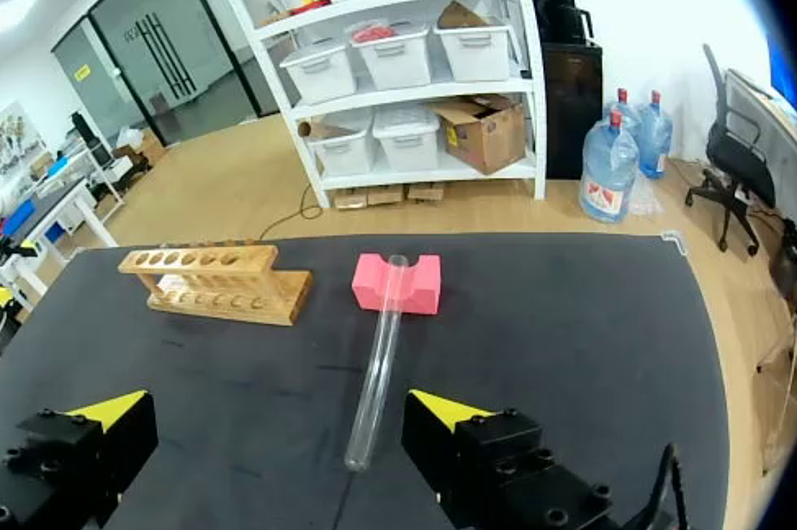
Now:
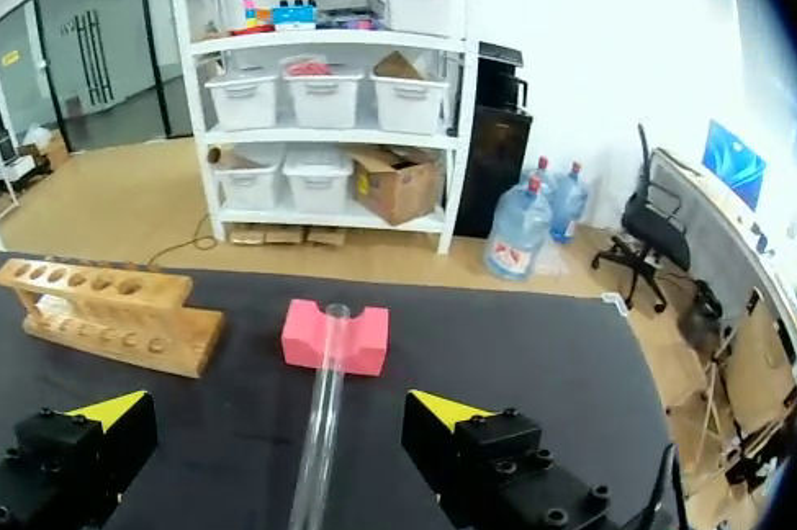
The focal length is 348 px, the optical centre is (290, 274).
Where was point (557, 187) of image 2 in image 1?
[641, 119]
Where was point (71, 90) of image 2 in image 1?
[152, 89]
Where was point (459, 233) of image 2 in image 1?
[552, 176]
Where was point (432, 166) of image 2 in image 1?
[514, 110]
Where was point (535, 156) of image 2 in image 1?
[614, 88]
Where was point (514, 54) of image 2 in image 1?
out of view
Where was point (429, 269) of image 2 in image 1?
[526, 215]
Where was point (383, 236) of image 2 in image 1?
[481, 186]
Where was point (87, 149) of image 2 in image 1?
[182, 140]
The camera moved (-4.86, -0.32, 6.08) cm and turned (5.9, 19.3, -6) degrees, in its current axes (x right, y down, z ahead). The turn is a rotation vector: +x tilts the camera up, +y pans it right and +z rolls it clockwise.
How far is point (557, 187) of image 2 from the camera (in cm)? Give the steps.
Same point in image 1: (641, 119)
Lens distortion: too large to triangulate
Estimated depth ~ 143.2 cm
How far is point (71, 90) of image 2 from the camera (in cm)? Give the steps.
Same point in image 1: (152, 89)
Lens distortion: too large to triangulate
Estimated depth ~ 303.3 cm
